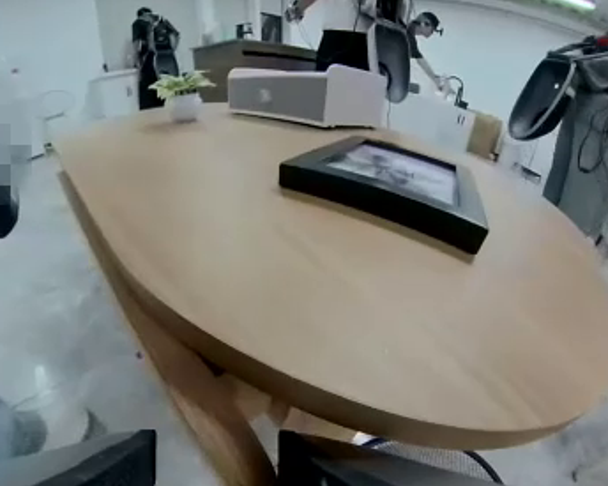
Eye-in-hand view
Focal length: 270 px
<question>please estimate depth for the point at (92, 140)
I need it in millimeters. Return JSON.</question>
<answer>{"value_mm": 321}</answer>
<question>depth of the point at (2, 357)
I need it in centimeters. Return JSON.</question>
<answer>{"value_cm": 34.5}</answer>
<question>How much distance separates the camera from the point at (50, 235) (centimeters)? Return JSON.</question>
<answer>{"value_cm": 82.8}</answer>
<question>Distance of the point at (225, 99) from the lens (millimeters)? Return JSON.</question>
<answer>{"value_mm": 1559}</answer>
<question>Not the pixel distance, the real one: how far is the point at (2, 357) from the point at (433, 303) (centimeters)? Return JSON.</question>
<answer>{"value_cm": 86.2}</answer>
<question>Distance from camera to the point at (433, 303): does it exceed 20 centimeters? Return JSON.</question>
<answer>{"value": false}</answer>
